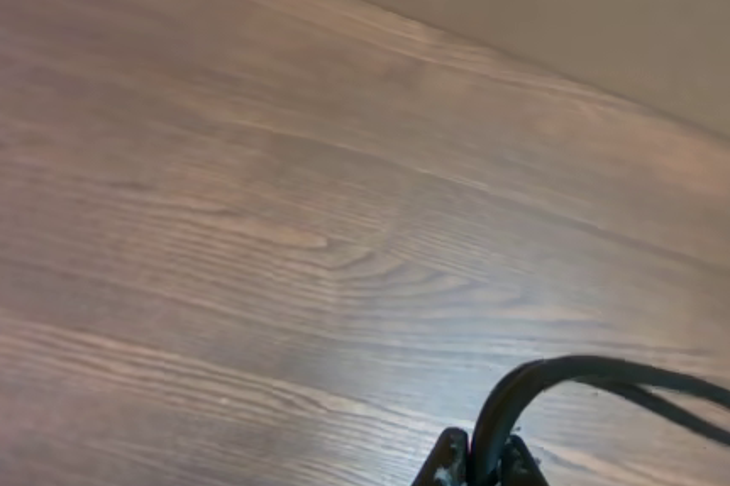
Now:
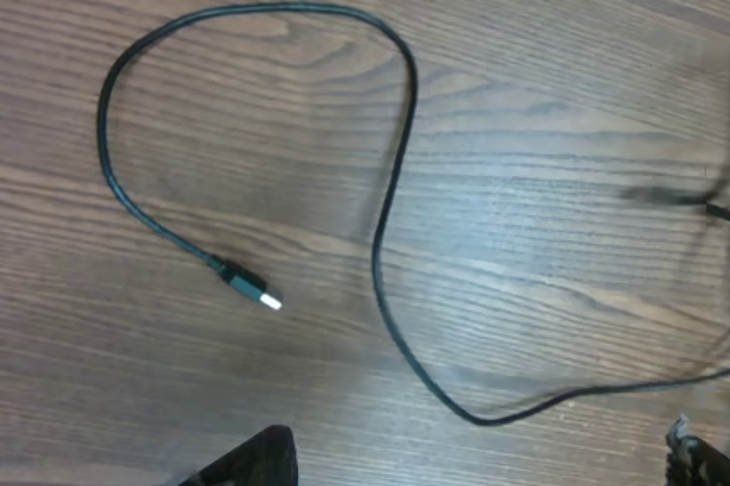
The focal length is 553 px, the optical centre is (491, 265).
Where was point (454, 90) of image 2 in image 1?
[446, 288]
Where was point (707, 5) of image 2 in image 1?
[630, 231]
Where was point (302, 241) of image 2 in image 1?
[320, 400]
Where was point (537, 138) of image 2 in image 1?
[509, 324]
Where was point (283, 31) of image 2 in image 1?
[323, 244]
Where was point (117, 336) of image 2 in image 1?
[159, 479]
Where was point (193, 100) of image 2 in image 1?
[252, 291]
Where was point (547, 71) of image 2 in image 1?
[515, 276]
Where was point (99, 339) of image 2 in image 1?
[143, 482]
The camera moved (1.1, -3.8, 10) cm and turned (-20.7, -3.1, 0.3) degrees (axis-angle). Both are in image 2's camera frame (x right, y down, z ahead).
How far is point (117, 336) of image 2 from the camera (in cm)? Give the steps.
Match in image 1: (159, 479)
Lens distortion: small
Corrected for the turn = (159, 479) rotated by (20.7, 3.1, -0.3) degrees = (219, 268)
Parallax in x = 219 - 117 = 102 px
Pixels from centre = 219 - 491 = -272 px
Depth = (focal length × move right - pixels from centre × move ahead) / parallax = (553 × 1.1 - (-272) × 10) / 102 = (608.3 - (-2720)) / 102 = 3328.3 / 102 = 32.6 cm
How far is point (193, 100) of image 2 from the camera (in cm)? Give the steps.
Match in image 1: (252, 291)
Lens distortion: small
Corrected for the turn = (252, 291) rotated by (20.7, 3.1, -0.3) degrees = (276, 88)
Parallax in x = 276 - 193 = 83 px
Pixels from centre = 276 - 491 = -215 px
Depth = (focal length × move right - pixels from centre × move ahead) / parallax = (553 × 1.1 - (-215) × 10) / 83 = (608.3 - (-2150)) / 83 = 2758.3 / 83 = 33.2 cm
